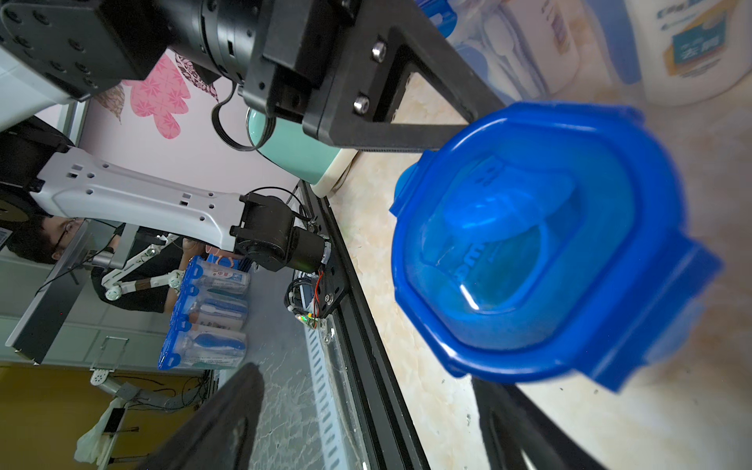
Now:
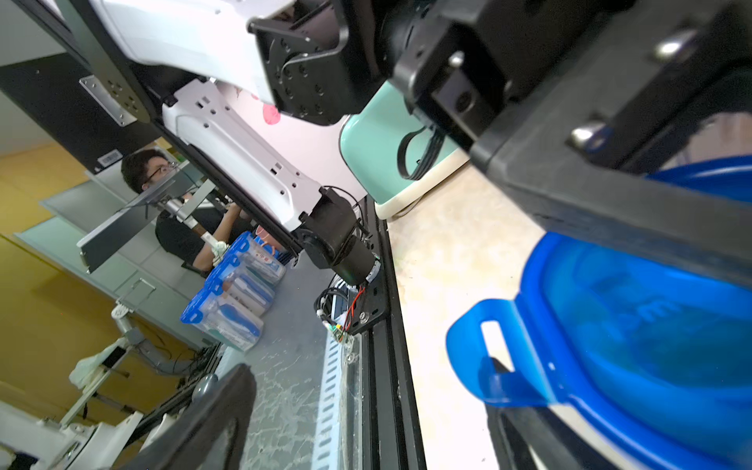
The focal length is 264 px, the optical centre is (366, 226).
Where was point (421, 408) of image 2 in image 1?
[391, 359]
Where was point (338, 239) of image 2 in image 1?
[281, 235]
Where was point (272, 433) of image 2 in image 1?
[283, 428]
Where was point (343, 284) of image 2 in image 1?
[304, 274]
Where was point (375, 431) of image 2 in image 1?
[363, 391]
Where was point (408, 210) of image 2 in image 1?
[341, 181]
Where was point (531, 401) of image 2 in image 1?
moved
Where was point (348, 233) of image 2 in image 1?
[289, 226]
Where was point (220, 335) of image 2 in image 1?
[206, 364]
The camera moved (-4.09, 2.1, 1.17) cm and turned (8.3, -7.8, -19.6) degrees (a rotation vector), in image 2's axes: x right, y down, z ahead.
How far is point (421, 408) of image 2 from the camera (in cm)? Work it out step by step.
In image 1: (391, 359)
Lens distortion: small, but non-square pixels can throw off triangulation
Depth ≈ 24.5 cm
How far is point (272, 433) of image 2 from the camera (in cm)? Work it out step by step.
In image 1: (283, 428)
Lens distortion: small, but non-square pixels can throw off triangulation
Depth ≈ 35.3 cm
